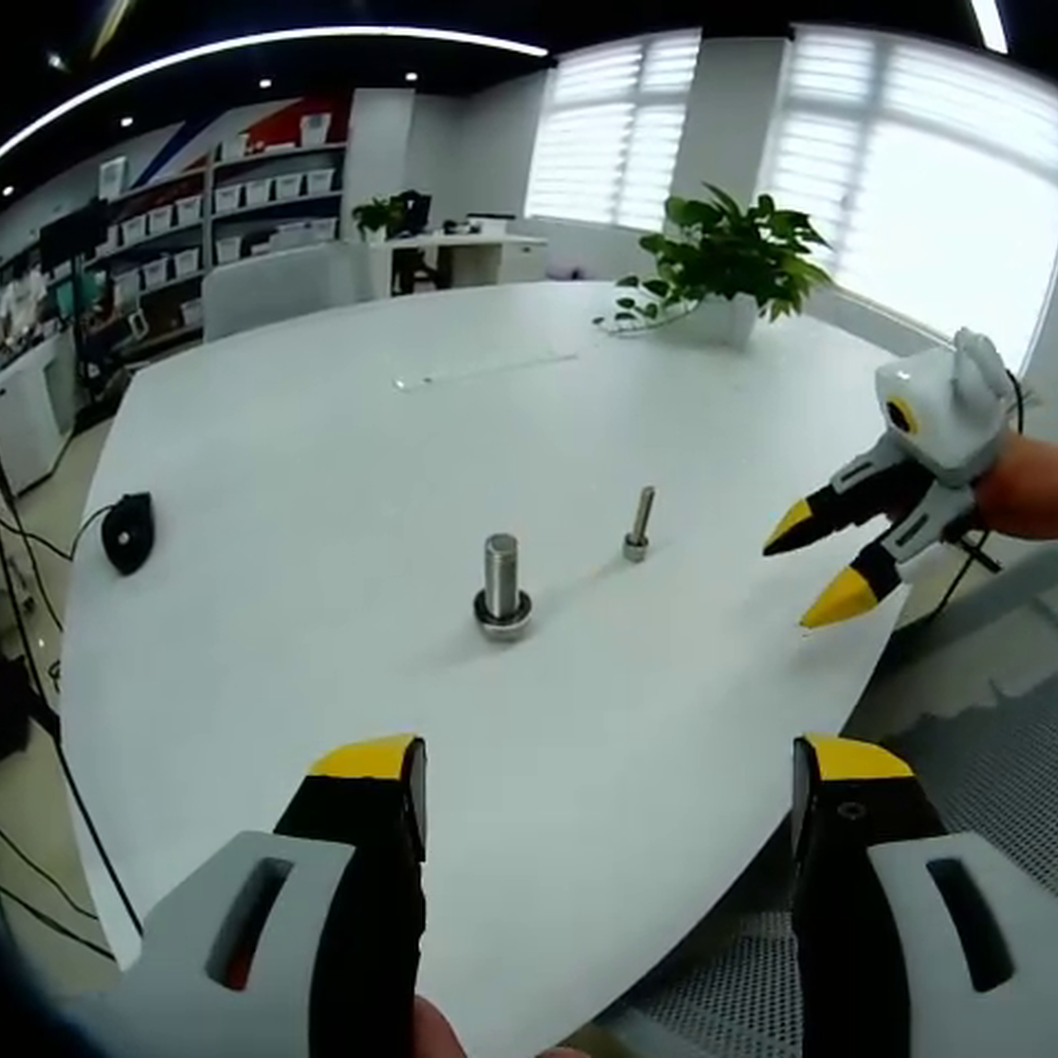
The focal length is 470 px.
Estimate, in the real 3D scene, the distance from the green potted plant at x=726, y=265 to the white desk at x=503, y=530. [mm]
around 800 mm
